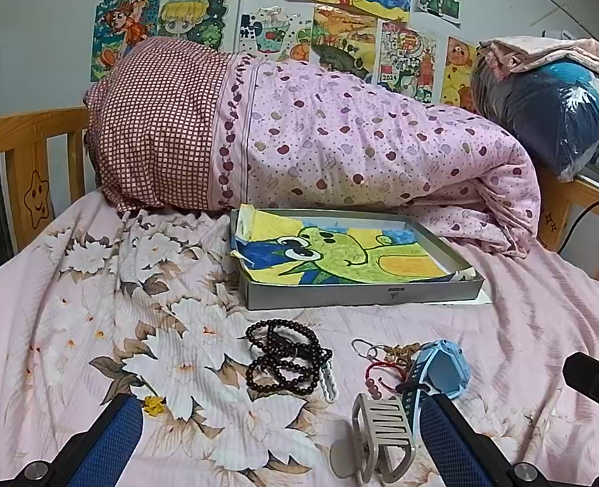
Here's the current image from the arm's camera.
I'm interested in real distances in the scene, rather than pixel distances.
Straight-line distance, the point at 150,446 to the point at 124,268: 0.251 meters.
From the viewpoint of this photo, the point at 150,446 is 0.195 meters away.
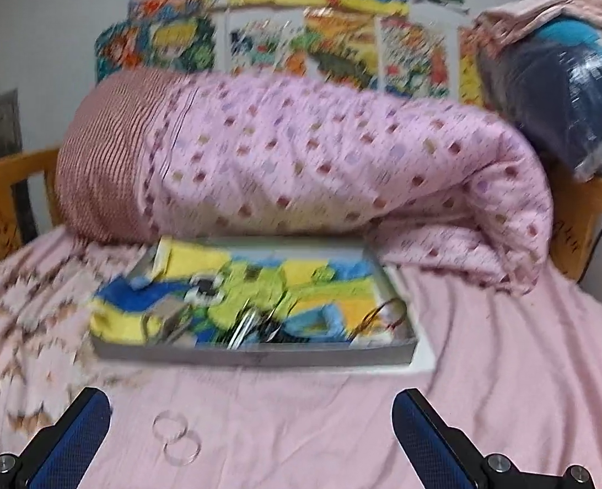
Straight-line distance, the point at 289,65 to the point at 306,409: 1.147 meters.
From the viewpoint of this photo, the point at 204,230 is 0.532 meters away.
